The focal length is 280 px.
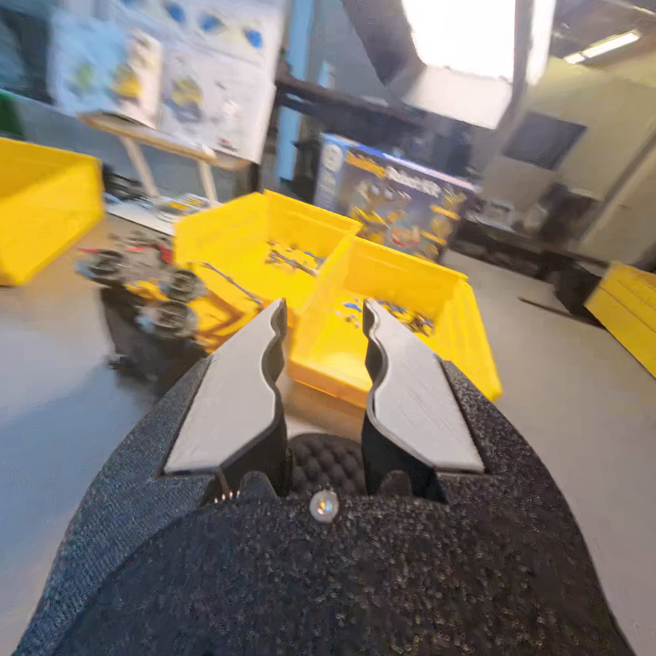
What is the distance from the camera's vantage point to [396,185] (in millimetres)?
515

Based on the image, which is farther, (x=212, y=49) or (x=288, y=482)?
(x=212, y=49)

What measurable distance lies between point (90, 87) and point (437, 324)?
70.2cm

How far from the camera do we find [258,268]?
20.74 inches

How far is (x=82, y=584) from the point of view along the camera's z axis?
0.148 feet

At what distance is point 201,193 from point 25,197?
2.759 meters

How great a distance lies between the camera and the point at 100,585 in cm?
4.5

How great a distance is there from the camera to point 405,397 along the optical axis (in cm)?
7.9

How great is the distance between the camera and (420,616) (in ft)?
0.129

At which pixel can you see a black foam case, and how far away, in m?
[326,465], 0.254 m

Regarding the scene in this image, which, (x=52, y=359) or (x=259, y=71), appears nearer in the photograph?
(x=52, y=359)

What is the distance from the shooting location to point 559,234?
1.702m

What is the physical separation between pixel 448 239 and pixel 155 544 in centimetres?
55.6

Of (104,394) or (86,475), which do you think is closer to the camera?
(86,475)

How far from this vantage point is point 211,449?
0.065 m

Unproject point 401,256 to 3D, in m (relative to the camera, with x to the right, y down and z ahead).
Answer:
(0.130, -0.126, 0.487)

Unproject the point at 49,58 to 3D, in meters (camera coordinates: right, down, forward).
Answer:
(-3.680, -3.554, 3.631)

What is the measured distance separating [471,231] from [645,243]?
3387 mm
